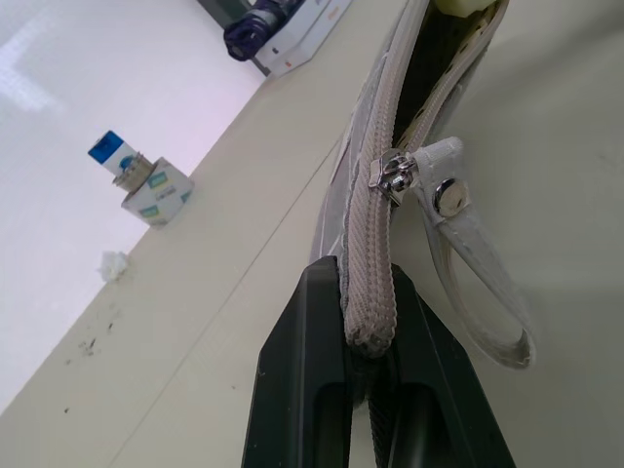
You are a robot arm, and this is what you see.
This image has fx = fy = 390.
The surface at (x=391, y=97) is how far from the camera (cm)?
Around 8.6 cm
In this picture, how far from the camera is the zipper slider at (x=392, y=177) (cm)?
Around 7.1 cm
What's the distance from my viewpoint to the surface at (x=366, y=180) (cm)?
Around 7.5 cm
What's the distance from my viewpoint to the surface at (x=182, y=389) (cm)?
Around 24.5 cm
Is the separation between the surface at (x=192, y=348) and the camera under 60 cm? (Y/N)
Y
